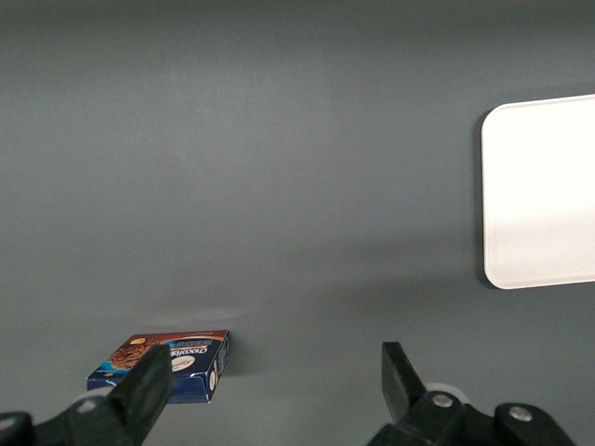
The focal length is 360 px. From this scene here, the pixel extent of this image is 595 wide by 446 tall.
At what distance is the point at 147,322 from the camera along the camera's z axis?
50.9 centimetres

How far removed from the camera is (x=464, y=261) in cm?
49.2

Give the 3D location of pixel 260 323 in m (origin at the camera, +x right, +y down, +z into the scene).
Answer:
(-0.056, 0.136, 0.509)

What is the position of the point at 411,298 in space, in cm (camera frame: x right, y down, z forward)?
(15.5, 9.9, 50.1)

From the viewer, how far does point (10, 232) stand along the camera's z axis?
484 millimetres

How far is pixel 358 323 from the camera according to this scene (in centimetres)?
50.8

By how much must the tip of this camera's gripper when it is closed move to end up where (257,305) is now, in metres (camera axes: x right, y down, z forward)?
(-0.047, 0.056, 0.340)

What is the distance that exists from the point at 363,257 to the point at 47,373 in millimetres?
487

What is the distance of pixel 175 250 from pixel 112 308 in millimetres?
126

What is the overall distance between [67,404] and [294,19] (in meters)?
0.620

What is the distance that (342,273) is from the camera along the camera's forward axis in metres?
0.493

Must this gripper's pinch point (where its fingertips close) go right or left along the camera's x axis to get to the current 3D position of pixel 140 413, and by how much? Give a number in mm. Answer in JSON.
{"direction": "left", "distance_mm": 42}

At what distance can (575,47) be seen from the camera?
441mm

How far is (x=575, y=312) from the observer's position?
0.506 m

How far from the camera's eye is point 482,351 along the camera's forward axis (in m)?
0.515

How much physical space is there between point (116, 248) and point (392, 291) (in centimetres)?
38.5

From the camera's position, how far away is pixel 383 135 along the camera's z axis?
0.457m

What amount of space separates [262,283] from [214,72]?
28.2 cm

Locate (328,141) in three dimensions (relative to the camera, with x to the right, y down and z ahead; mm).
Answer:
(37, -111, 465)

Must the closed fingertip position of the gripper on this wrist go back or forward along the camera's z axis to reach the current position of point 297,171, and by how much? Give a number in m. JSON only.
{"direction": "forward", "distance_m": 0.311}

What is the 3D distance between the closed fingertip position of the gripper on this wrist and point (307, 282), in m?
0.335

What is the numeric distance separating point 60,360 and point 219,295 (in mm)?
256
